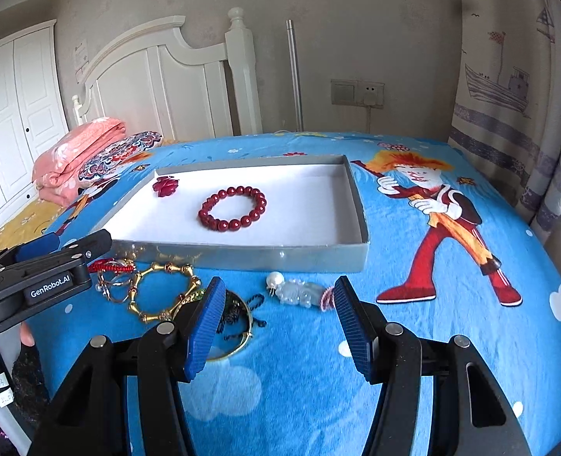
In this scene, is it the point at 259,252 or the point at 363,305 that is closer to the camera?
the point at 363,305

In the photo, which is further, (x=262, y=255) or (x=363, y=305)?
(x=262, y=255)

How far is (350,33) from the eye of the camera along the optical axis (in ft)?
1.781

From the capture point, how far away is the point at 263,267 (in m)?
0.192

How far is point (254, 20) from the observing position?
1.971 ft

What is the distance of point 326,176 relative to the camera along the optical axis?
306 millimetres

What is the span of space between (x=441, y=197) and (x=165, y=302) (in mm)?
331

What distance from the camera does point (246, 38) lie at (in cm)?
61.4

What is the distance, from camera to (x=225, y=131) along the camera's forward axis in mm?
875

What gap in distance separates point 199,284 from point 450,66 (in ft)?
2.816

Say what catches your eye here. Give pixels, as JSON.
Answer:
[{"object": "clear charm", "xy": [301, 291]}, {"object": "gold bangle", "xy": [161, 293]}]

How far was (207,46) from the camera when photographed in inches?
27.86

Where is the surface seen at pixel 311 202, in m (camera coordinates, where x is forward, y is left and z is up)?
(0.265, -0.035, 0.028)

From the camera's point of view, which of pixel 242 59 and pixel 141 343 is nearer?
pixel 141 343

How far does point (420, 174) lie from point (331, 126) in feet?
1.731

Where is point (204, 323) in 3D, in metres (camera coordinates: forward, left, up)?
(0.085, 0.030, -0.037)

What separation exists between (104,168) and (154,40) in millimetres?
618

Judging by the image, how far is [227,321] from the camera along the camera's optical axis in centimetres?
15.8
